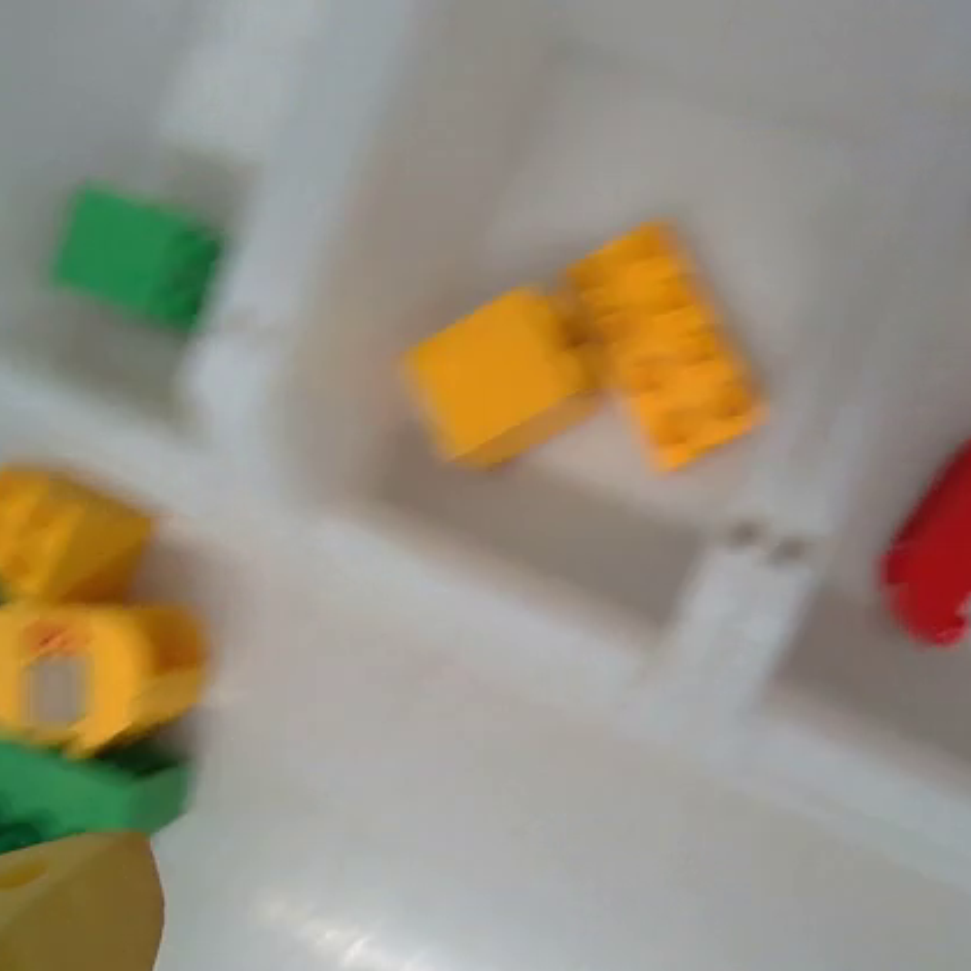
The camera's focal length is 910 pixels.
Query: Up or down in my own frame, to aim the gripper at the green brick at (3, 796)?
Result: Go down.
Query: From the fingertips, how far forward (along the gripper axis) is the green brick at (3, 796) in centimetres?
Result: I'd say 13.7 centimetres.
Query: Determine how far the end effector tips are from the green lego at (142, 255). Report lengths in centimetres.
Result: Close to 23.3 centimetres.
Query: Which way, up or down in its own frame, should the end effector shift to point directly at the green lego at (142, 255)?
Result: It's up in the gripper's frame.
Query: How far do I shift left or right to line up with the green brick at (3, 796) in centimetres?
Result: 16.9 centimetres left, more or less.
